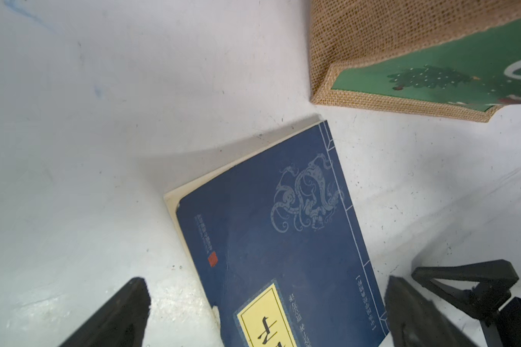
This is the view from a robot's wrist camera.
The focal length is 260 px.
the yellow label distance to camera:
0.168 meters
offset from gripper axis to the yellow label:
Right: 0.000 meters, then down: 0.085 meters
